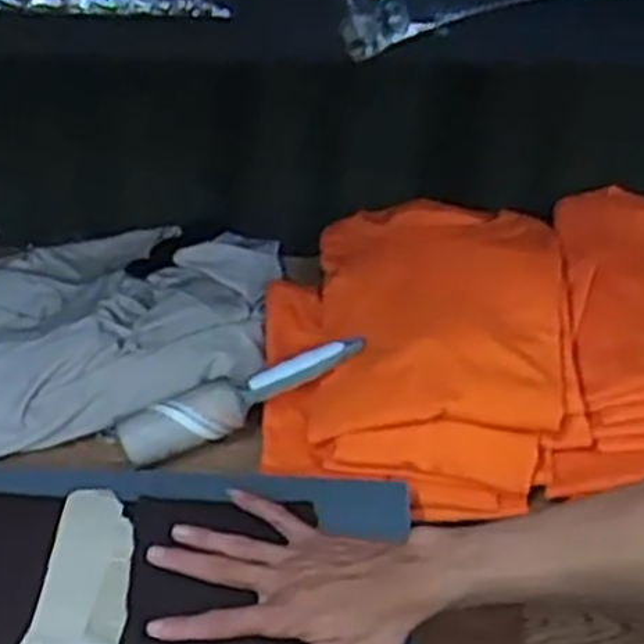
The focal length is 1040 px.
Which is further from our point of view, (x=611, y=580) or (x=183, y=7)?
(x=611, y=580)

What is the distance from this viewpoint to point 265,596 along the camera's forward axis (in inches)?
28.18

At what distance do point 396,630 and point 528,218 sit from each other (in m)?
0.454

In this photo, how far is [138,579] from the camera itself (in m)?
0.735

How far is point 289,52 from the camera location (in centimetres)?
54.9

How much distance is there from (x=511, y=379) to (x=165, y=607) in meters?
0.328

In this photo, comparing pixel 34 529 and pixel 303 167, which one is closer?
pixel 34 529

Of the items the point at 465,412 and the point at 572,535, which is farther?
the point at 465,412

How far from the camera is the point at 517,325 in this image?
89.1 centimetres

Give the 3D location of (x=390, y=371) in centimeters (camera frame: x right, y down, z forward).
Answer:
(5.6, 4.2, 87.0)

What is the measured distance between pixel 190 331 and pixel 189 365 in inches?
1.96

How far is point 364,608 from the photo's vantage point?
2.252 feet

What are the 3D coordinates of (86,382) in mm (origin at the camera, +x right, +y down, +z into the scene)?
(-206, 53, 895)

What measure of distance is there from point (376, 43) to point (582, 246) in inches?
20.86

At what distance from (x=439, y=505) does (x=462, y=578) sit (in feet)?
0.664

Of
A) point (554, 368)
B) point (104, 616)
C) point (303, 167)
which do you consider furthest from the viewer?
point (303, 167)

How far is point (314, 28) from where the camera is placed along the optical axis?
53.5 cm

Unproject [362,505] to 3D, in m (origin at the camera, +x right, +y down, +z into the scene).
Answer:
(0.031, 0.139, 0.782)

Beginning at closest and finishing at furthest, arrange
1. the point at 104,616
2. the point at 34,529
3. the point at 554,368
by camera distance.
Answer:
the point at 104,616
the point at 34,529
the point at 554,368

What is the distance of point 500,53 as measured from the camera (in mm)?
535

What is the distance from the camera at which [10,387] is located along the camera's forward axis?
897mm

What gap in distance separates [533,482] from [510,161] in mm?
313

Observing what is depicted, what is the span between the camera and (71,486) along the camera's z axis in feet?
2.608
